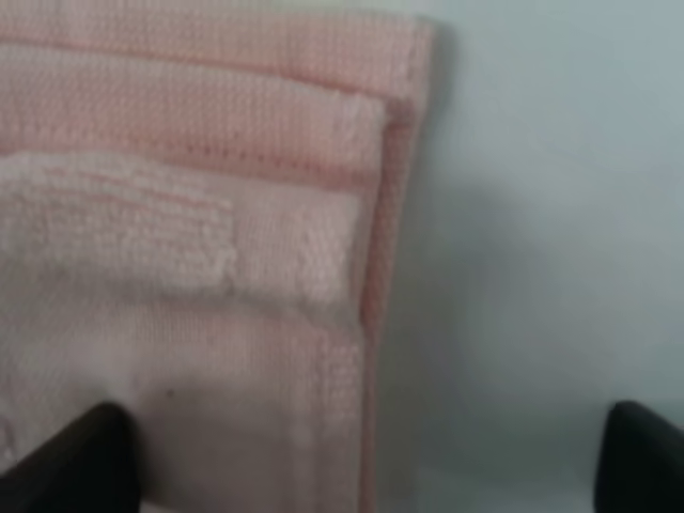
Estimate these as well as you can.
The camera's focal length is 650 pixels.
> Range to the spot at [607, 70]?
around 103 mm
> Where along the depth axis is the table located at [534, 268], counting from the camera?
around 119 mm
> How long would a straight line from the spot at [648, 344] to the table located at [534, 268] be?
around 26 mm
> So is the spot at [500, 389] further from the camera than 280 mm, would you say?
no
